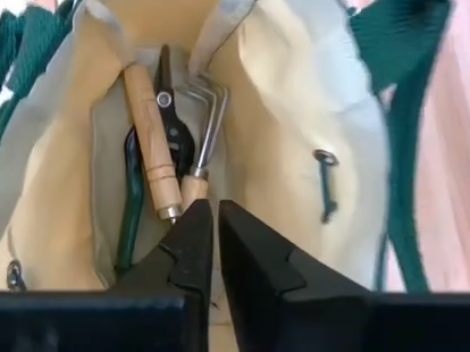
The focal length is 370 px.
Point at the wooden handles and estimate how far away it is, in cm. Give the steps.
Location: (154, 148)
Edges: (140, 146), (166, 139)
Span in pixels = √((166 − 140)² + (146 − 139)²) = 27 px
Actual span ≈ 1.7 cm
Depth = focal length × actual span ÷ span in pixels = 370 × 1.7 ÷ 27 = 23.3 cm
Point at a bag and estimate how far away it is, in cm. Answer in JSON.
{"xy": [293, 114], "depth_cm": 15.4}
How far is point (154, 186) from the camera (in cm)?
21.6
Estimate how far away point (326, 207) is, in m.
0.146
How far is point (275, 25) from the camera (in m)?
0.148
